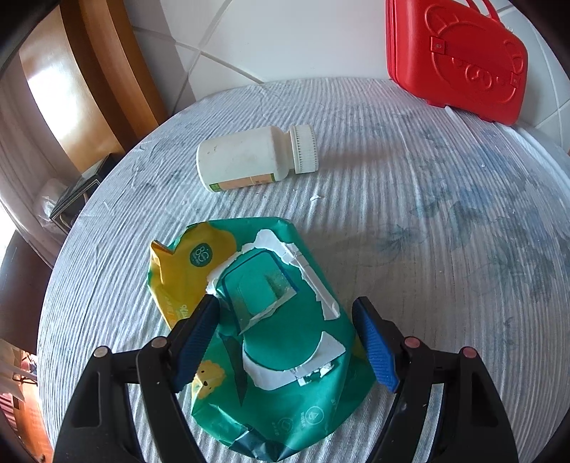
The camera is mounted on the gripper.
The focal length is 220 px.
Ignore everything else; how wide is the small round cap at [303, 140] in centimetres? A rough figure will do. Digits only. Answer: 2
